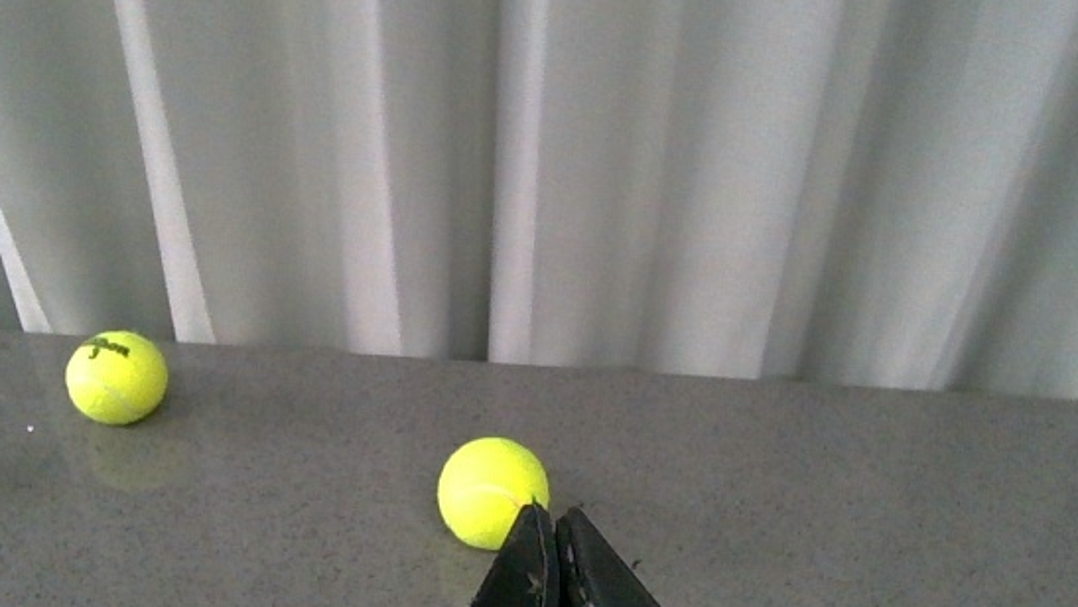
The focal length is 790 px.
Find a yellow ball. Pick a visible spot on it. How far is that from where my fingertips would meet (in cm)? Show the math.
Where the fingertips would meet: pixel (531, 528), depth ≈ 10.0 cm
Yellow ball: pixel (117, 371), depth ≈ 55.5 cm
Ahead = object depth - fingertip depth = 55.5 - 10.0 = 45.5 cm
Right of the fingertips ≈ -25.8 cm
Down from the fingertips ≈ -0.9 cm
Total distance = sqrt(ahead^2 + right^2 + down^2) = sqrt(45.5^2 + (-25.8)^2 + (-0.9)^2) = 52.3 cm
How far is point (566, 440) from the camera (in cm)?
58.9
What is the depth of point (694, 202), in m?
0.610
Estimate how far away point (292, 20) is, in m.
0.560
